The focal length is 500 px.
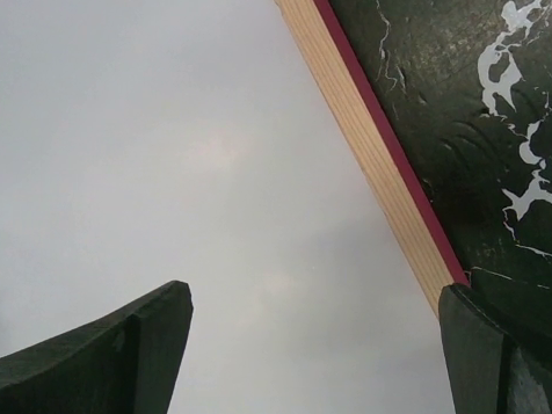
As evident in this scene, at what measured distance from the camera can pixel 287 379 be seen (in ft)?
0.909

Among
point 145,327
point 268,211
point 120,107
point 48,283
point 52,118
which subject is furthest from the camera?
point 48,283

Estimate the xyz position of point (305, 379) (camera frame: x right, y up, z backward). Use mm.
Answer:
(17, -95, -272)

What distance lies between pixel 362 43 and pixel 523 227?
0.105 metres

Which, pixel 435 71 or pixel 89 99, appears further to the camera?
pixel 89 99

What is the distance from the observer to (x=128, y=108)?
282 millimetres

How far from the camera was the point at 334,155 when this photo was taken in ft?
0.759

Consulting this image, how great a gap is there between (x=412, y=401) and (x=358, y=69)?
6.46 inches

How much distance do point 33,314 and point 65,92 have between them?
0.160 m

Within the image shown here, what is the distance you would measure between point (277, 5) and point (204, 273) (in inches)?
5.68

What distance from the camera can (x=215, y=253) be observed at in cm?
27.9

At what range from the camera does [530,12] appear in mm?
183

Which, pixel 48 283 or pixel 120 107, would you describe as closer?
pixel 120 107

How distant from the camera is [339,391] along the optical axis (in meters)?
0.263

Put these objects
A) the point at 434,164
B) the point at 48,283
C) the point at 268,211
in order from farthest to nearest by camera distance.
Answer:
the point at 48,283
the point at 268,211
the point at 434,164

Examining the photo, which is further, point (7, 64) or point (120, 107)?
point (7, 64)

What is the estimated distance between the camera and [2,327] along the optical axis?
1.251ft

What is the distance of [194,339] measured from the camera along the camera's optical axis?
0.988 feet

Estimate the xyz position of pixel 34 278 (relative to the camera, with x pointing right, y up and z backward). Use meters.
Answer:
(-0.159, -0.048, -0.353)

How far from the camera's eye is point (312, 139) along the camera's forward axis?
23.5cm

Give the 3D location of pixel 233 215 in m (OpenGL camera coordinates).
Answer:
(-0.021, -0.005, -0.267)

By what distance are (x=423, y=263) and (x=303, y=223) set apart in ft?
0.212

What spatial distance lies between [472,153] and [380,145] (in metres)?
0.039
